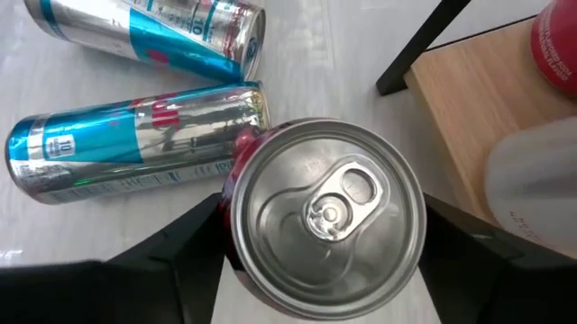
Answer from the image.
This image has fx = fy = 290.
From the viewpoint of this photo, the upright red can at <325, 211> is eight centimetres away.
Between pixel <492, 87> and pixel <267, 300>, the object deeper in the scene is pixel <492, 87>.
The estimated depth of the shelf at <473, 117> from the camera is seventeen centimetres.
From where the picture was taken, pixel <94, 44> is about eighteen centimetres away.
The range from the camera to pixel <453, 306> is eight centimetres.
